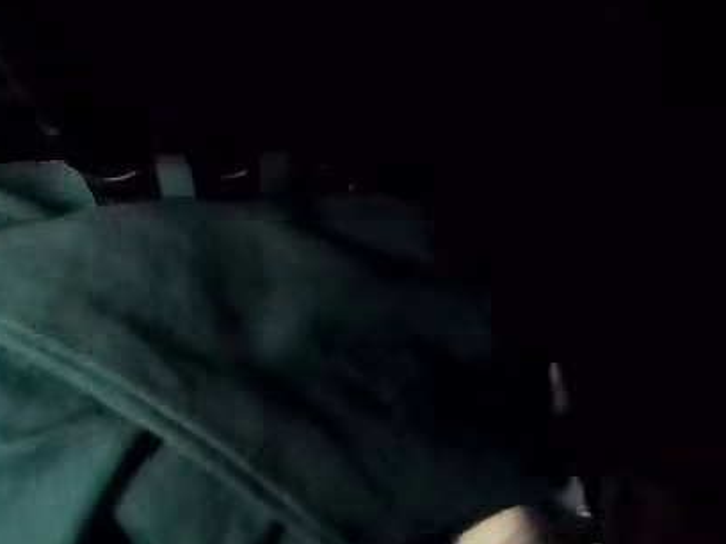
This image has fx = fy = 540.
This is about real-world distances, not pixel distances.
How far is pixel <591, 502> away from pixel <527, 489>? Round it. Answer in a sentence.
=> The distance separating pixel <591, 502> and pixel <527, 489> is roughly 1 centimetre.
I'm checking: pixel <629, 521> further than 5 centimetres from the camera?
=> yes
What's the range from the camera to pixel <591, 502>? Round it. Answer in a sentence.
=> From where the picture was taken, pixel <591, 502> is about 8 centimetres away.
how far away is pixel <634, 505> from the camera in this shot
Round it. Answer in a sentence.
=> Pixel <634, 505> lies at roughly 8 centimetres from the camera.
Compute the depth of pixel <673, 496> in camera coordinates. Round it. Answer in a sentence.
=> Pixel <673, 496> has a depth from the camera of 8 centimetres.
